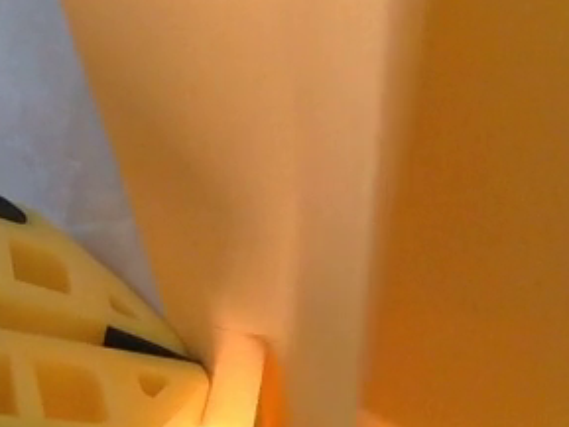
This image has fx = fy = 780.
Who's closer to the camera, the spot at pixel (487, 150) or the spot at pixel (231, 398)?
The spot at pixel (487, 150), I think.
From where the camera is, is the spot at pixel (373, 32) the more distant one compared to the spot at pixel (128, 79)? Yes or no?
No.
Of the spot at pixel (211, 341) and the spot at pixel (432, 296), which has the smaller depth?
The spot at pixel (432, 296), it seems.
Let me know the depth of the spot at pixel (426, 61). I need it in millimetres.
The depth is 85 mm.
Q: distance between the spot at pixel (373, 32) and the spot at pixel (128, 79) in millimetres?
The distance is about 43 mm.
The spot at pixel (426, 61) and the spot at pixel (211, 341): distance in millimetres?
I'd say 58 mm.
